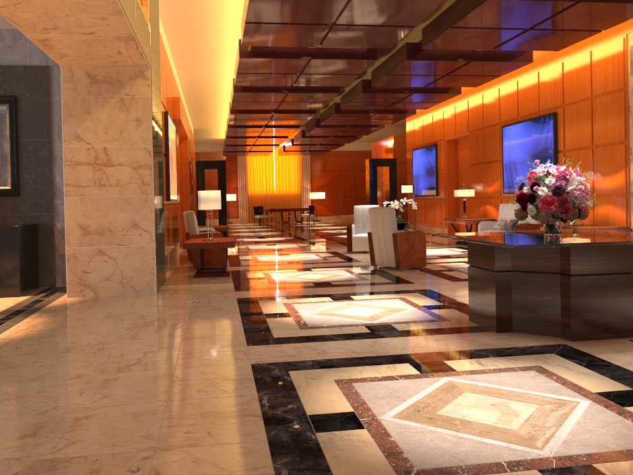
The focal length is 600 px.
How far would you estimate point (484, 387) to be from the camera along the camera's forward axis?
3469 millimetres

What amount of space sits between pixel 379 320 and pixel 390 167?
15.8 m

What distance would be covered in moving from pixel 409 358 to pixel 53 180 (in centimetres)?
589

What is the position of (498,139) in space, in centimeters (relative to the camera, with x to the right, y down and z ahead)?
(396, -213, 1296)

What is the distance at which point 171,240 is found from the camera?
411 inches

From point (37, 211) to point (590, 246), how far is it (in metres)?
6.75

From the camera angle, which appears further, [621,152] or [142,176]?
[621,152]

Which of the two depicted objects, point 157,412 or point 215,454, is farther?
point 157,412

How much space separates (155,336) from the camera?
495cm

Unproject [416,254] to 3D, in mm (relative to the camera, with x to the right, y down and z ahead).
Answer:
(1510, 251, 9060)

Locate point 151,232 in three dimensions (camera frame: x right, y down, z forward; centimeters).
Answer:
(-199, -7, 719)

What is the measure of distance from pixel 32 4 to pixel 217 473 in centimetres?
411

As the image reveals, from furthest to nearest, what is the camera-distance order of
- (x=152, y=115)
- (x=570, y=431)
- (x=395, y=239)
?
(x=395, y=239) > (x=152, y=115) > (x=570, y=431)

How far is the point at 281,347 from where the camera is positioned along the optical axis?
4.48 meters

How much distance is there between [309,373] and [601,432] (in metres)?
1.69

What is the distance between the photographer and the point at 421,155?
17.7 m

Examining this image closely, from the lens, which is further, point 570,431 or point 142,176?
point 142,176

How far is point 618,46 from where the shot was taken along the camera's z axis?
29.6ft

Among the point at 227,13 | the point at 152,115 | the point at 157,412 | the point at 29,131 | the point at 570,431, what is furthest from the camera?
the point at 227,13

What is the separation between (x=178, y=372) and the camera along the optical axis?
3880 millimetres

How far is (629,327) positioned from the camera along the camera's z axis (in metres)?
4.57

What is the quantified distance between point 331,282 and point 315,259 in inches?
122

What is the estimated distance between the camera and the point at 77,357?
170 inches
